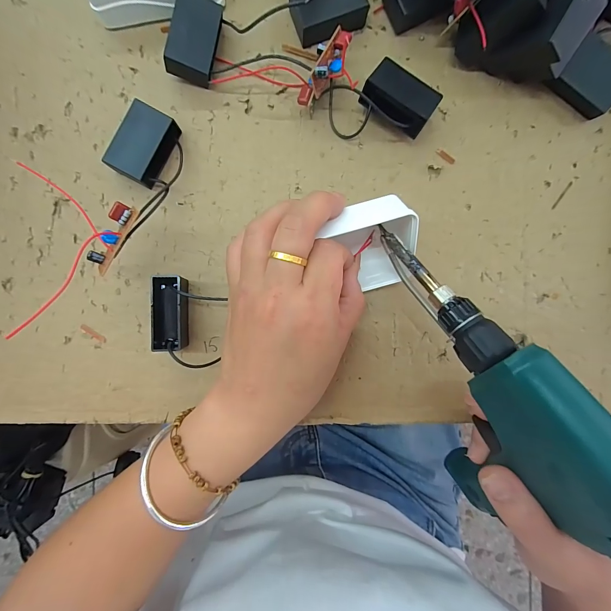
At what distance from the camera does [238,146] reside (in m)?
0.222

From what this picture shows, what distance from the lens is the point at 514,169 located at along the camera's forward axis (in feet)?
0.735

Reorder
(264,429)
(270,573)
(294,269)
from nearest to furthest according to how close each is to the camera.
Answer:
(294,269) < (264,429) < (270,573)

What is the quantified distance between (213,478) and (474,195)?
253mm

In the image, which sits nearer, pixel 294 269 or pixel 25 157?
pixel 294 269

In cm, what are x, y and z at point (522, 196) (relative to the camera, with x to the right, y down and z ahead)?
(15.7, -7.9, 22.4)

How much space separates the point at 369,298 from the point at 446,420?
104mm

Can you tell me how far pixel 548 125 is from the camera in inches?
8.83

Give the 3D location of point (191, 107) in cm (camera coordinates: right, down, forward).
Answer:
(-8.2, -14.2, 22.2)

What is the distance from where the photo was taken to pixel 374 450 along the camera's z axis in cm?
35.9

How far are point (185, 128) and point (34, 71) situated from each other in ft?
0.378

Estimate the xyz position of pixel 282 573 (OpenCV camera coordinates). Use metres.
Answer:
(-0.014, 0.164, 0.189)

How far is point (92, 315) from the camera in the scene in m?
0.220

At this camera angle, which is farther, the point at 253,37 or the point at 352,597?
the point at 253,37

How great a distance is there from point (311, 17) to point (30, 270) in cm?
26.2

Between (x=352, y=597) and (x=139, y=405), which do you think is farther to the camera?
(x=139, y=405)

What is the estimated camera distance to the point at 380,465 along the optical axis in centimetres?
35.3

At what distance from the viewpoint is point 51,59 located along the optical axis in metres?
0.221

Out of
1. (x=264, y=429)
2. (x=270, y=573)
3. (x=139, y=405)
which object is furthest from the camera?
(x=139, y=405)

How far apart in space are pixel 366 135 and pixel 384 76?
0.035 metres

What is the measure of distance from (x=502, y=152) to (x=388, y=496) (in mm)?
326

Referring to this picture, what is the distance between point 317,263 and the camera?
0.154 meters

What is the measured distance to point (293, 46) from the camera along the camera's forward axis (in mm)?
222
